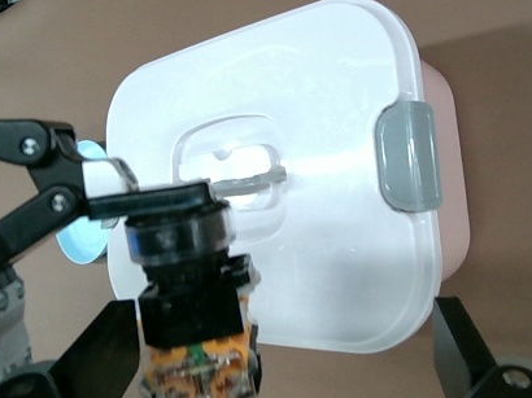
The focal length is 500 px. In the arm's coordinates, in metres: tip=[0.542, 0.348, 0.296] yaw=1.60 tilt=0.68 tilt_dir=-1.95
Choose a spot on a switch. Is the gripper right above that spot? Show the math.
Switch: pixel (196, 332)
Going straight down, the gripper lands at: (525, 235)
Error right in the image ≈ -0.023 m
Error up in the image ≈ -0.007 m
Image right, in the arm's axes = (cos(yaw), sin(yaw)) = (cos(1.60), sin(1.60)) = (-0.029, 1.000)
Image up, in the arm's axes = (-sin(yaw), cos(yaw)) = (-1.000, -0.029)
Move = error right * image right + error up * image up = -0.023 * (-0.029, 1.000) + (-0.007) * (-1.000, -0.029) = (0.008, -0.023) m
Goal = tip + move = (0.542, 0.348) + (0.008, -0.023) = (0.550, 0.325) m
Length of the move = sqrt(0.008^2 + (-0.023)^2) = 0.024 m
Lined up (within 0.02 m)? 0.024 >= 0.02, so no
